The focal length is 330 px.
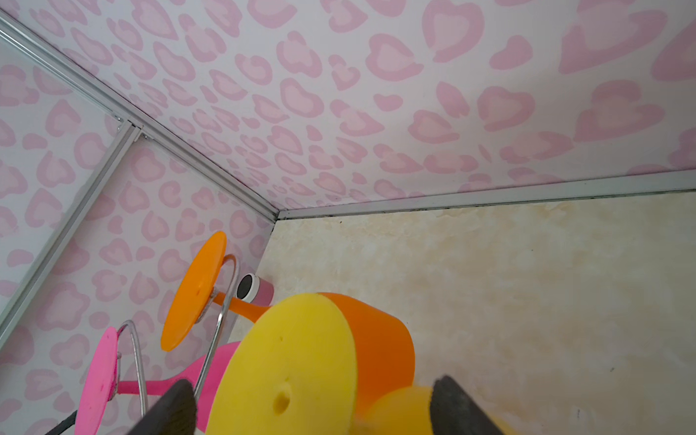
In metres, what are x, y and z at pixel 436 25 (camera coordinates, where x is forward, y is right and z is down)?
(0.330, 0.084, -0.175)

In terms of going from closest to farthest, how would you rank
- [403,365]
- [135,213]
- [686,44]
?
[403,365], [686,44], [135,213]

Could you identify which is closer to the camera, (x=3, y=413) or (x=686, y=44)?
(x=686, y=44)

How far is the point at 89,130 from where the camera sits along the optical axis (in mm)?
619

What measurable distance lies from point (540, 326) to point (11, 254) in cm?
83.1

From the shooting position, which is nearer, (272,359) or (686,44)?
(272,359)

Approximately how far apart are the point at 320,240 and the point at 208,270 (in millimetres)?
503

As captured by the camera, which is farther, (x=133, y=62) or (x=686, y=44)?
(x=133, y=62)

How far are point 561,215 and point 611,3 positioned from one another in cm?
21.6

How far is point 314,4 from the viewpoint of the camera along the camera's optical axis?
348mm

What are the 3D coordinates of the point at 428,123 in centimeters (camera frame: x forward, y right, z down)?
(44.5, 10.2, -11.6)

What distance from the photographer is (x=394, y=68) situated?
0.388 metres

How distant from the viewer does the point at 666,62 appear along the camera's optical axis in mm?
303

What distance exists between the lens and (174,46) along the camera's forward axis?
0.468 metres

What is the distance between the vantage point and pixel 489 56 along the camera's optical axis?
34.3cm

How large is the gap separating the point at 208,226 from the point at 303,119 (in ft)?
1.405

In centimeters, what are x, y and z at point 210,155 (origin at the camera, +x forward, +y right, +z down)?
(75.3, -33.2, -13.8)

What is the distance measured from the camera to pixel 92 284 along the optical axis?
0.626 m

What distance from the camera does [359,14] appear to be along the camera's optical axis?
0.344 metres

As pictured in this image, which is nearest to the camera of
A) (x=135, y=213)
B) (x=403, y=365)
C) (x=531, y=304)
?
(x=403, y=365)

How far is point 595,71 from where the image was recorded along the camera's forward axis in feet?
1.066

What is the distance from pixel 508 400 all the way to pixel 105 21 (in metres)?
0.717

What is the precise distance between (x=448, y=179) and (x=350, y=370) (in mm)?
464
